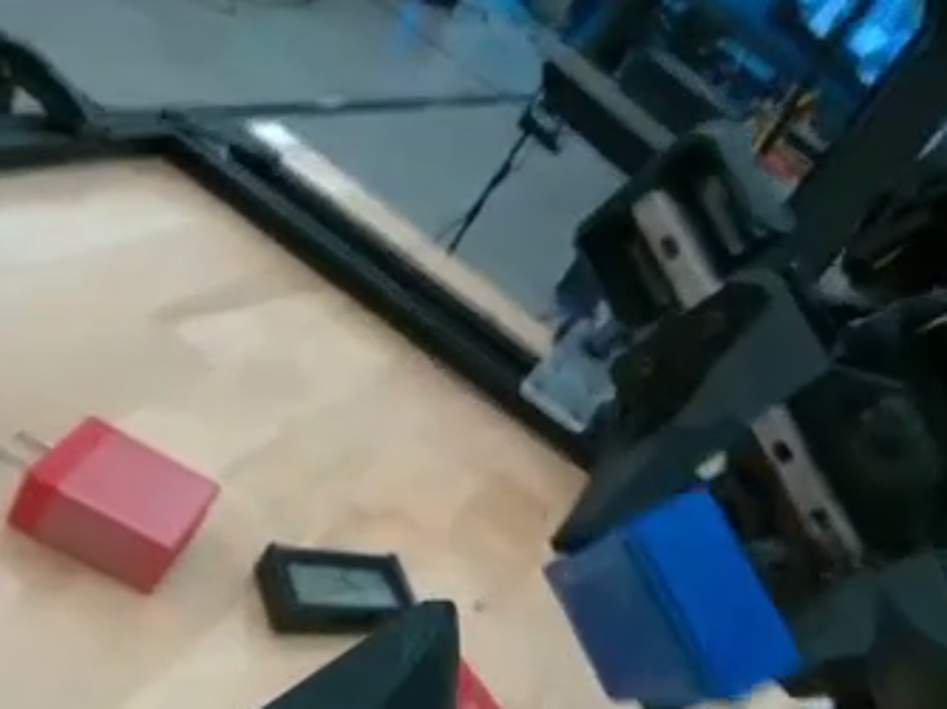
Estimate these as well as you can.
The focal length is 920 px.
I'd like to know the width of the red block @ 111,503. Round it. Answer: 2 inches.
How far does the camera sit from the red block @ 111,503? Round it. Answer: 13 inches.
